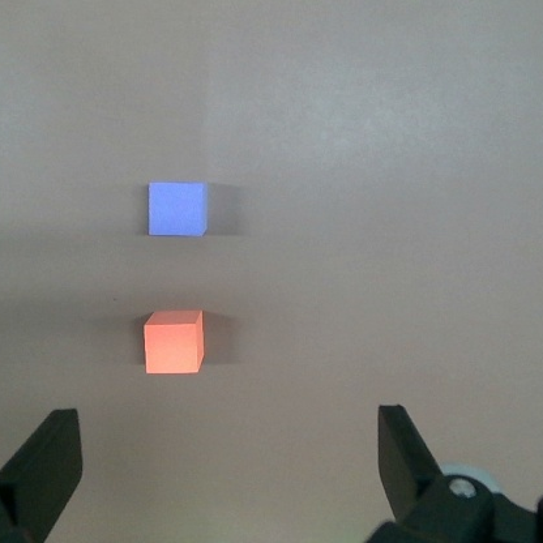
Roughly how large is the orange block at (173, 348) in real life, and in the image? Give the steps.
True size ≈ 7.5 cm
Edges: (173, 311), (173, 372)
Apparent size = 372 − 311 = 61 px
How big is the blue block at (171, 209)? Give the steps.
True size ≈ 6.5 cm
Edges: (149, 209), (206, 209)
Apparent size = 206 − 149 = 57 px
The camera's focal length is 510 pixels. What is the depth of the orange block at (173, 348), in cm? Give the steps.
Depth = focal length × true size ÷ apparent size = 510 × 7.5 ÷ 61 = 62.7 cm
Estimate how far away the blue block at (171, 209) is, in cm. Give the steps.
Depth = focal length × true size ÷ apparent size = 510 × 6.5 ÷ 57 = 58.2 cm
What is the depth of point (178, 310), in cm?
65.3
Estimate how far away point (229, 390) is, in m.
0.669
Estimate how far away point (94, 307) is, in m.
0.654
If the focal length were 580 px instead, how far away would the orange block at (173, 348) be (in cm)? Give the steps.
Depth = focal length × true size ÷ apparent size = 580 × 7.5 ÷ 61 = 71.3 cm
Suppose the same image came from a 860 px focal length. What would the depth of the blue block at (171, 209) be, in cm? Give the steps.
Depth = focal length × true size ÷ apparent size = 860 × 6.5 ÷ 57 = 98.1 cm
